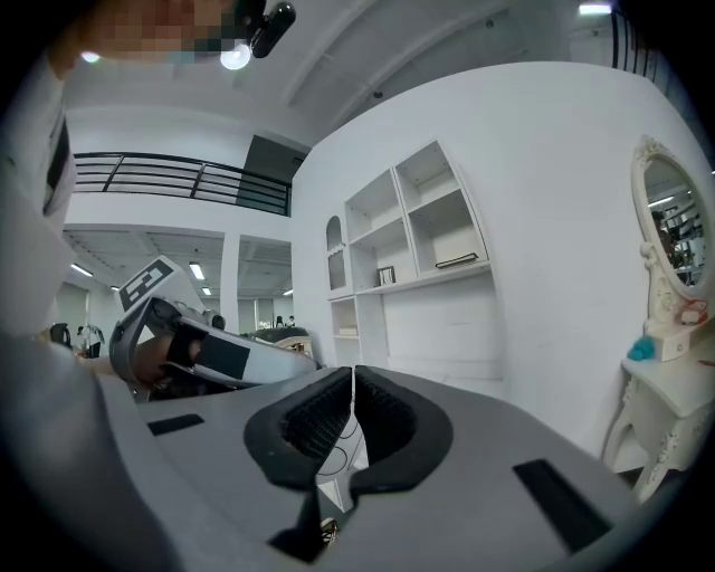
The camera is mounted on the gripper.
* **more distant of the point at [293, 333] / the point at [398, 297]:** the point at [293, 333]
* **the point at [311, 131] / the point at [293, 333] distance:** 3.96 m
* **true distance the point at [325, 139] to the point at [263, 177]:** 1.54 m
* **the point at [371, 173] depth estimate:** 1.28 m
* **line length the point at [398, 297] to the point at [371, 173]:** 1.05 m
